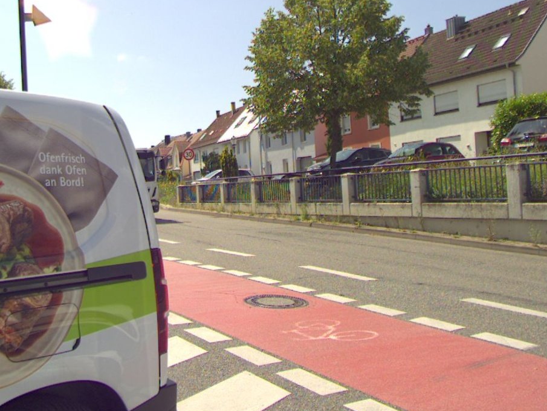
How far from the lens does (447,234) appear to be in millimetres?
14667

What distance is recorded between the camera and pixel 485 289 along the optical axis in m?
8.41

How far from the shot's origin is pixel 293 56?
2019 cm

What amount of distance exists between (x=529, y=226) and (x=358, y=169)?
5136 mm

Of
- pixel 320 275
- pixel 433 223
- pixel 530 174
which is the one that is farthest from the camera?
pixel 433 223

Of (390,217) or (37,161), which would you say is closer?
(37,161)

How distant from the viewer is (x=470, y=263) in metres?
10.8

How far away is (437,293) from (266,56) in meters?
14.0

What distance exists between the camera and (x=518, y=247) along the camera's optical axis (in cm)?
1332

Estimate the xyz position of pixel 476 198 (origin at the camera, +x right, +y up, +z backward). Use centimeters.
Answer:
(443, 18, -1445)

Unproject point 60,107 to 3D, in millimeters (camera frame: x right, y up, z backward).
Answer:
(-811, 360, -2162)

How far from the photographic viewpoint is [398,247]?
12.8 meters

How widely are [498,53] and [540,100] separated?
13413mm

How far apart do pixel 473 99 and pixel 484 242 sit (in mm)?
29863

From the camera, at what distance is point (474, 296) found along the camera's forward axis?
7.85 m

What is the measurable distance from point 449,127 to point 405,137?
4477 mm

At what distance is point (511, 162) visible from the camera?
13.8m

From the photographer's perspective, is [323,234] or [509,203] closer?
[509,203]

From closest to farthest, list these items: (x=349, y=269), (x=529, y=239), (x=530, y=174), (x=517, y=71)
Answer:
1. (x=349, y=269)
2. (x=529, y=239)
3. (x=530, y=174)
4. (x=517, y=71)

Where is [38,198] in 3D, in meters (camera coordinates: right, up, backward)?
(-0.85, 0.02, -2.05)

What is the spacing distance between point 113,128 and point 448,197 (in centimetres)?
1362

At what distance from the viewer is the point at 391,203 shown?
54.1 ft
